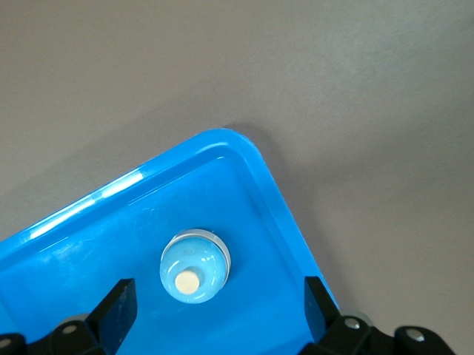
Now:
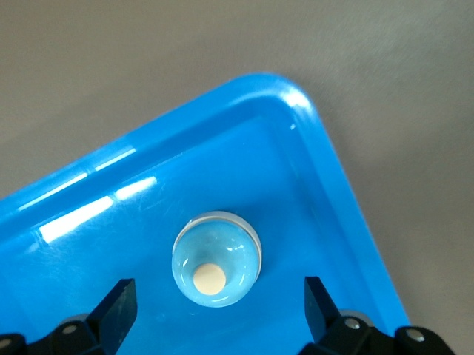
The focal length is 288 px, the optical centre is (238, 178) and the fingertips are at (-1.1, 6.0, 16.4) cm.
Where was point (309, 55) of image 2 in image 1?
[258, 108]
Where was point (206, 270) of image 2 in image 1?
[184, 276]
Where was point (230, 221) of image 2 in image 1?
[204, 237]
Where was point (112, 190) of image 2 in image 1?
[113, 214]
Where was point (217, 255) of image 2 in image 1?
[193, 264]
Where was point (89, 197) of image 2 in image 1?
[95, 220]
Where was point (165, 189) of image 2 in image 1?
[154, 213]
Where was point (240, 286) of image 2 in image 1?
[212, 286]
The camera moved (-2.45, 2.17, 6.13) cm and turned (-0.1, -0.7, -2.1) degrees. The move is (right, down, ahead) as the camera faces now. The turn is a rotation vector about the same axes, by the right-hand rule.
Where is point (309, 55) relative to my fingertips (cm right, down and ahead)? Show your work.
In image 1: (258, 108)
Lens distortion: small
Corrected for the turn = (258, 108) rotated by (0.1, 0.7, 2.1) degrees = (264, 108)
Disparity in y = 108 - 55 = 53 px
Pixels from centre = 108 - 178 = -70 px
Depth = (focal length × move down - pixels from centre × move ahead) / disparity = (288 × 2.17 - (-70) × 6.13) / 53 = (624.96 - (-429.1)) / 53 = 1054.06 / 53 = 19.9 cm
Right of the camera = (x - centre x) × depth / focal length = (309 - 238) × 19.9 / 288 = 4.9 cm
Down from the camera = (y - centre y) × depth / focal length = (55 - 178) × 19.9 / 288 = -8.5 cm
From the fingertips = (right, down, depth) - fingertips = (4.9, -8.5, 19.9) - (-1.1, 6.0, 16.4) = (6.0, -14.5, 3.5) cm
Between the fingers? no
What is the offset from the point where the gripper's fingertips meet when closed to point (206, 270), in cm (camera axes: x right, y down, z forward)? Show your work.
In image 1: (184, 276)
Lens distortion: small
Corrected for the turn = (184, 276) rotated by (0.1, 0.7, 2.1) degrees = (184, 273)
Disparity in x = 184 - 206 = -22 px
Pixels from centre = 184 - 238 = -54 px
Depth = (focal length × move right - pixels from centre × move ahead) / disparity = (288 × (-2.45) - (-54) × 6.13) / (-22) = (-705.6 - (-331.02)) / (-22) = -374.58 / (-22) = 17.0 cm
Right of the camera = (x - centre x) × depth / focal length = (206 - 238) × 17.0 / 288 = -1.9 cm
Down from the camera = (y - centre y) × depth / focal length = (270 - 178) × 17.0 / 288 = 5.4 cm
From the fingertips = (right, down, depth) - fingertips = (-1.9, 5.4, 17.0) - (-1.1, 6.0, 16.4) = (-0.8, -0.6, 0.6) cm
Between the fingers? maybe
